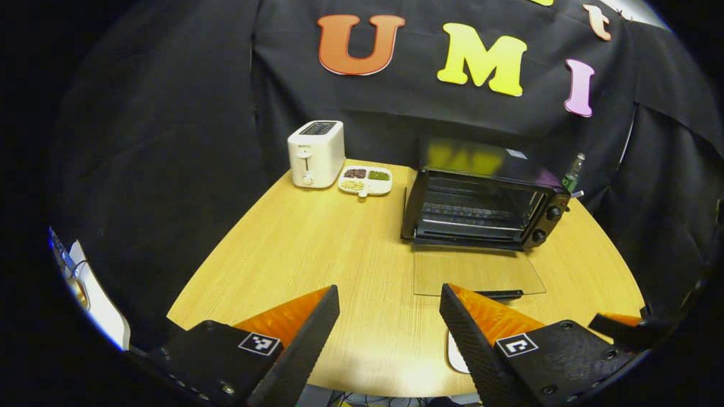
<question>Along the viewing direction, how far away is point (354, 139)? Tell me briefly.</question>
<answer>Point (354, 139) is at a depth of 88.4 centimeters.</answer>
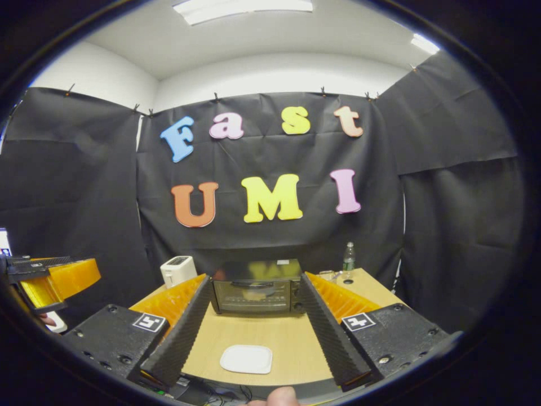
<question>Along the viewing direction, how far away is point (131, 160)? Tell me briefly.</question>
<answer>Point (131, 160) is at a depth of 91.5 centimeters.</answer>
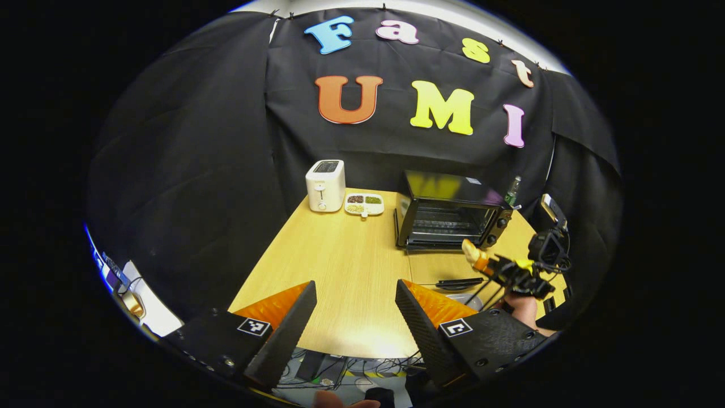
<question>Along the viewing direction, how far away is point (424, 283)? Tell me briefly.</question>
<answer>Point (424, 283) is at a depth of 41.5 centimeters.</answer>
